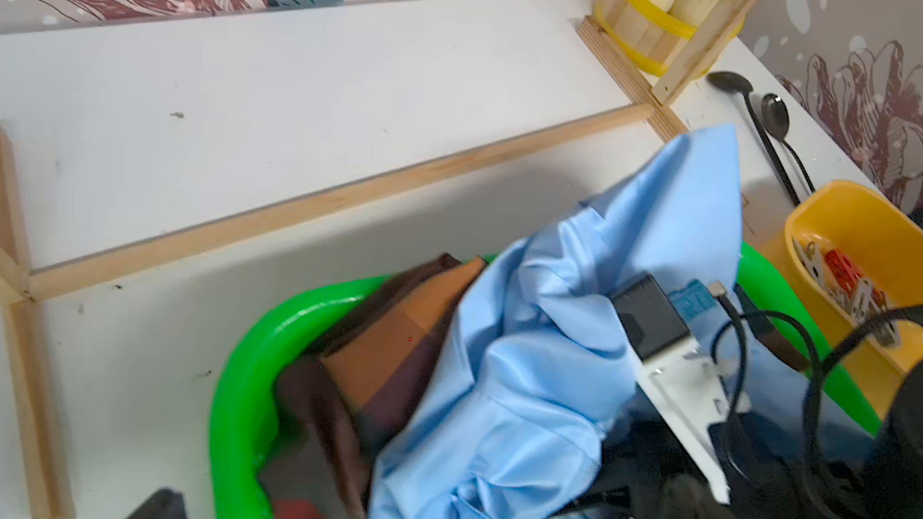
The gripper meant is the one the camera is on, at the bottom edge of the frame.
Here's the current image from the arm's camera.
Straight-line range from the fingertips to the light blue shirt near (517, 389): 14.9cm.
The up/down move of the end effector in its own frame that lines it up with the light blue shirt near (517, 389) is 8.3cm down.
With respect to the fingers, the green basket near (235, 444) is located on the left.
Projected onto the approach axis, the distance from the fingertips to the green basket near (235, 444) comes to 11.5cm.
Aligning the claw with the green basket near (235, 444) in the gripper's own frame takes 8.9cm left and 11.7cm down.
